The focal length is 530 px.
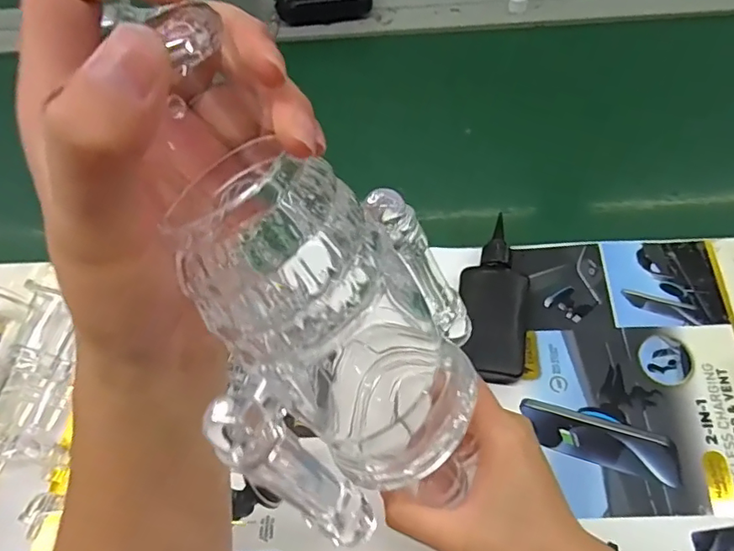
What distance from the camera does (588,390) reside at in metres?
0.381

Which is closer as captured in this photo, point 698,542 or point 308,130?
point 308,130

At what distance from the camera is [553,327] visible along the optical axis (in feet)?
1.342

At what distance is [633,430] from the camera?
0.363 metres

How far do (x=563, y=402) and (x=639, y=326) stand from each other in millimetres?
90

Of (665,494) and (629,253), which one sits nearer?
(665,494)

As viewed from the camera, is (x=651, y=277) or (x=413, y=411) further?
(x=651, y=277)

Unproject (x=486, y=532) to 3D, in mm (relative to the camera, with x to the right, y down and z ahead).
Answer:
(58, 124, 243)

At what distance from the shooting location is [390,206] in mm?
229

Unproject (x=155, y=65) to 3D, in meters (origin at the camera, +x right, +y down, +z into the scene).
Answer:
(-0.046, -0.046, 0.123)

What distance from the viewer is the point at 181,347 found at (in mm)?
181

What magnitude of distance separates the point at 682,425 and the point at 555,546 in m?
0.184

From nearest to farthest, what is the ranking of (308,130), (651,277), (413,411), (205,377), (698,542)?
(308,130) < (205,377) < (413,411) < (698,542) < (651,277)

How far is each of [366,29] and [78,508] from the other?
57.0 cm

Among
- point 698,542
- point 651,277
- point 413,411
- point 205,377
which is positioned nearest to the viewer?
point 205,377

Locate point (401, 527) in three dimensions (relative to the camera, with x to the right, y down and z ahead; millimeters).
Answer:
(17, 124, 252)

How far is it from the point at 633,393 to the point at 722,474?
78 millimetres

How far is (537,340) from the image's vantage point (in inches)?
15.93

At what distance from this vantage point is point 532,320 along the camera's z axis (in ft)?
1.348

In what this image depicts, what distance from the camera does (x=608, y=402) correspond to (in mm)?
375

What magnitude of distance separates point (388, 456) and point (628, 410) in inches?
9.08

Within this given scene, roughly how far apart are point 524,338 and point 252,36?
0.311 meters

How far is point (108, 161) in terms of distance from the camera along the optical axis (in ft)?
0.410
